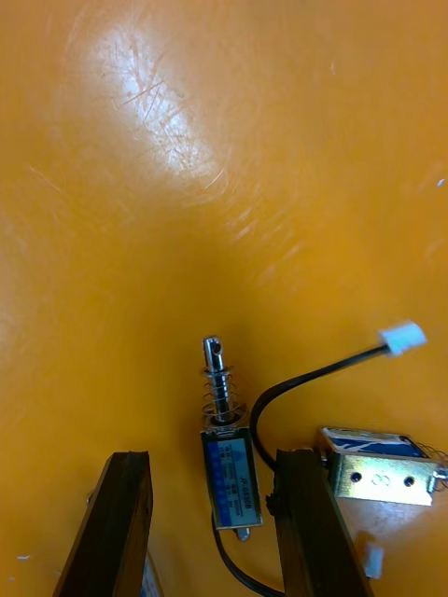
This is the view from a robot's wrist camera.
(1) Camera distance of the white plug at (401, 339)?
(A) 459mm (B) 111mm (C) 226mm
Solution: (B) 111mm
(2) Edge to edge, how wide is the white plug at (401, 339)?
Solution: 11mm.
